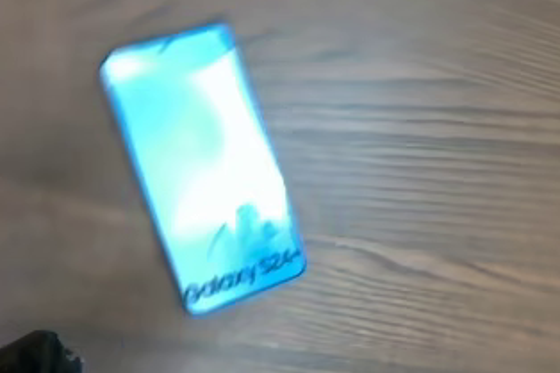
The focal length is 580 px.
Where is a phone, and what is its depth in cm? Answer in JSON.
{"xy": [177, 86], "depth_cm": 33.5}
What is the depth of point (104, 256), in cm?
32.7
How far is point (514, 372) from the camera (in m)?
0.398
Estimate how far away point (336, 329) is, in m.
0.364
